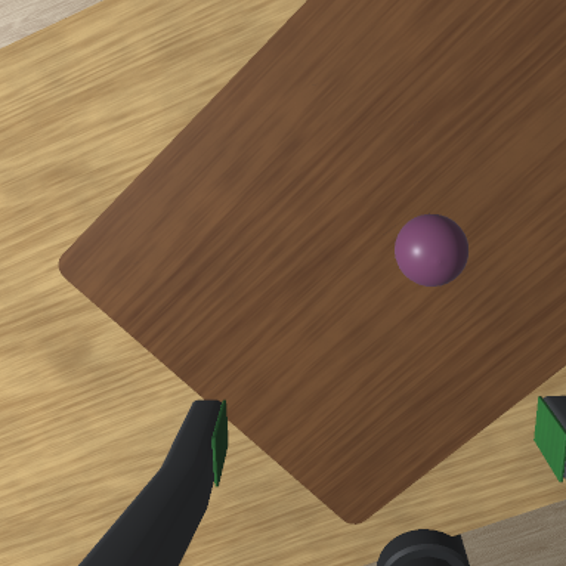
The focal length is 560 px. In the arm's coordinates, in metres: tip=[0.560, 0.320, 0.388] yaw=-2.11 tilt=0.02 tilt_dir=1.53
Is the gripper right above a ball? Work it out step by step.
Ball: pixel (432, 250)
Spot straight below the gripper: (344, 195)
Offset right in the picture ≈ 0.062 m
Offset up in the picture ≈ -0.029 m
Picture right, in the arm's axes = (cos(yaw), sin(yaw)) = (cos(-2.11), sin(-2.11)) = (-0.513, -0.858)
Picture up, in the arm's axes = (-sin(yaw), cos(yaw)) = (0.858, -0.513)
Move = offset right * picture right + offset up * picture up = 0.062 * (-0.513, -0.858) + (-0.029) * (0.858, -0.513) = (-0.057, -0.038) m
Target = tip + move = (0.560, 0.320) + (-0.057, -0.038) = (0.503, 0.282) m
Length of the move = sqrt((-0.057)^2 + (-0.038)^2) = 0.069 m
Lined up (within 0.02 m)? 0.069 >= 0.02, so no
